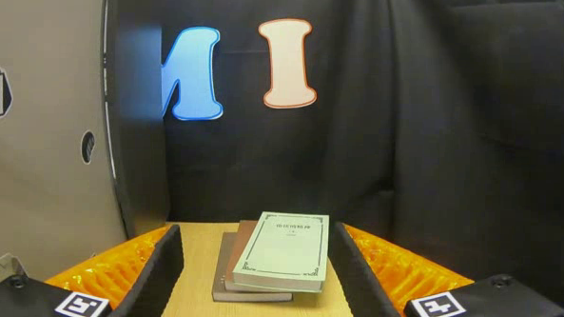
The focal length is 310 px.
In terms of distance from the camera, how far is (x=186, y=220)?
0.887m

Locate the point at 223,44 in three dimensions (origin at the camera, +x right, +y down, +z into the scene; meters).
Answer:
(-0.159, -0.353, 0.766)

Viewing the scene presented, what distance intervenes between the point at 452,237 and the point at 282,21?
80.7 cm

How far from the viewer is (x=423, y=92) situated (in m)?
0.673

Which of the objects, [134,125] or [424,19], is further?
[424,19]

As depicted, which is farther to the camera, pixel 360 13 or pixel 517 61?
pixel 360 13

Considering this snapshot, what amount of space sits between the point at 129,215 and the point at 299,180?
0.557 meters

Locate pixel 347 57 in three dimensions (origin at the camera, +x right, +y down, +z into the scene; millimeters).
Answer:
(193, -320, 808)

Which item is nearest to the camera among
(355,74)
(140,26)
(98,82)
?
(98,82)

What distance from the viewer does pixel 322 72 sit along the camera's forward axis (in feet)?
2.704

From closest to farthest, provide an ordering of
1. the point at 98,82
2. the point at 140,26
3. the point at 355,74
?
the point at 98,82
the point at 140,26
the point at 355,74

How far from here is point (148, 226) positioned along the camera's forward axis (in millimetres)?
535

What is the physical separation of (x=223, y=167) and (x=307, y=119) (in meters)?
0.289

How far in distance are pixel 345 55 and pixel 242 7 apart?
33.9 cm

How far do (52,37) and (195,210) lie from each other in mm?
744

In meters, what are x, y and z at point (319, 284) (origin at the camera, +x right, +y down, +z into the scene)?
(0.073, 0.275, 0.534)

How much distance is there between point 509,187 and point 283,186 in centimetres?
61.9

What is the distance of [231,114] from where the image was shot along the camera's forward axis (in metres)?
0.827

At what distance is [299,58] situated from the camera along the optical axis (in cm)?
80.7

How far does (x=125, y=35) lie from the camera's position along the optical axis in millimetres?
363

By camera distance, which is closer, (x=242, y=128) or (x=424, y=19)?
(x=424, y=19)

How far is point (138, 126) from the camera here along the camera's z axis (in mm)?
480

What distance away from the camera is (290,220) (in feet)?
2.286
